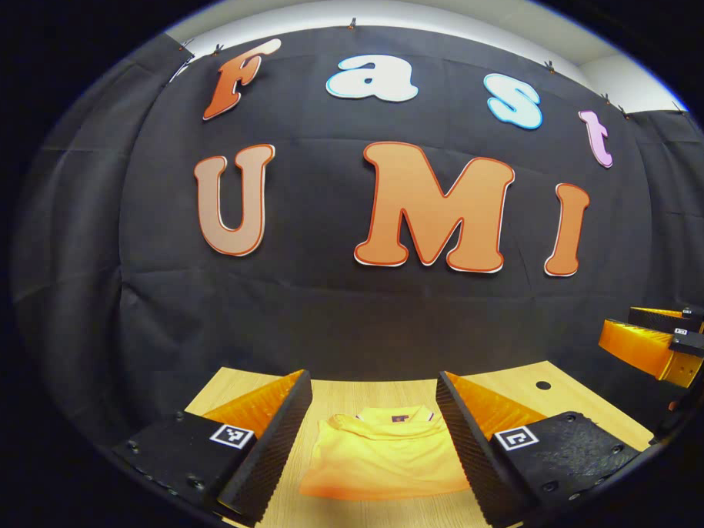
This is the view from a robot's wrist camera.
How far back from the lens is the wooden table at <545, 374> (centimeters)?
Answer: 55 cm
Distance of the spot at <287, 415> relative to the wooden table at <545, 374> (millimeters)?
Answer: 878 mm
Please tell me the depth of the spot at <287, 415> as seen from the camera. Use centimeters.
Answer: 10 cm
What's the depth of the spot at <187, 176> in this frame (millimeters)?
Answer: 541 mm
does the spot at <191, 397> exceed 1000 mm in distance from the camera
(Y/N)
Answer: N
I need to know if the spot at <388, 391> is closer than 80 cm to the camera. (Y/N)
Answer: Y
